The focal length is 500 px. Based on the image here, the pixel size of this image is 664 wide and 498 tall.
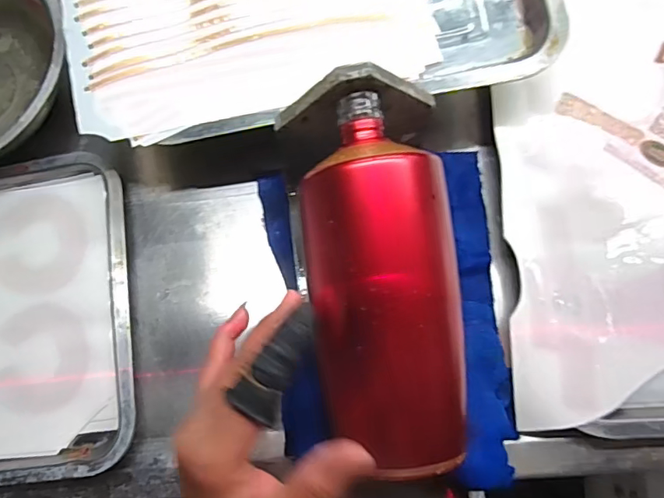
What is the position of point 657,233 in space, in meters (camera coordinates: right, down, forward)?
(0.220, -0.008, 0.391)

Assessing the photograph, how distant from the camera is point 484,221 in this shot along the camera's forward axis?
399 millimetres

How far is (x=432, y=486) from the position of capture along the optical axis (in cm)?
32.4

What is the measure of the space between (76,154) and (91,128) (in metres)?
0.055

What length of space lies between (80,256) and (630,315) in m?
0.405

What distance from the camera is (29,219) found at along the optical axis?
0.399m

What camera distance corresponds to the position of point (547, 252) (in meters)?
0.379

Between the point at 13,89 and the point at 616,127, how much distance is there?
476mm

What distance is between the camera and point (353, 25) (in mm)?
396

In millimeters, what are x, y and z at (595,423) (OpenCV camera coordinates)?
(163, 112, 337)

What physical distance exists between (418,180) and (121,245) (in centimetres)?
23.1

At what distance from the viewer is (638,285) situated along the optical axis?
381 mm

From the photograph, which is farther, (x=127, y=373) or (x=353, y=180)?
(x=127, y=373)

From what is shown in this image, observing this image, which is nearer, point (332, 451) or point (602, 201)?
point (332, 451)

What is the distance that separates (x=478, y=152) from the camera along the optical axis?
0.422 meters

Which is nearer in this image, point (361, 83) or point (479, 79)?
point (361, 83)

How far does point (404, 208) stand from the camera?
28.2 centimetres

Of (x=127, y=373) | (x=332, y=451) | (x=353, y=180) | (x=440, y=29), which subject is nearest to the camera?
(x=332, y=451)

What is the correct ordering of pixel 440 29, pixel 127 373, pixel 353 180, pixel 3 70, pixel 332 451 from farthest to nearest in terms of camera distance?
pixel 3 70, pixel 440 29, pixel 127 373, pixel 353 180, pixel 332 451

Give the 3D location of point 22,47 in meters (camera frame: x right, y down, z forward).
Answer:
(-0.283, -0.183, 0.446)

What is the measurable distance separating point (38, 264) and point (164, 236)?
0.358 feet

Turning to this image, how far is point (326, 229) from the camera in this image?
10.99 inches

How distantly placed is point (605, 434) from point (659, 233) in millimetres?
148
